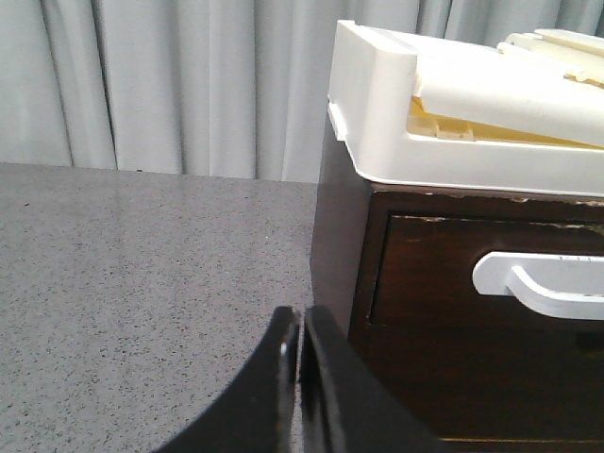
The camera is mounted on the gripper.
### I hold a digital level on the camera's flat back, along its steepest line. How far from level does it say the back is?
62°

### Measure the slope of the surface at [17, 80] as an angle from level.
88°

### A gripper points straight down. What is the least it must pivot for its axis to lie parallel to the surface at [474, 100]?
4°

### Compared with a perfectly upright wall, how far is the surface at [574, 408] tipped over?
1°

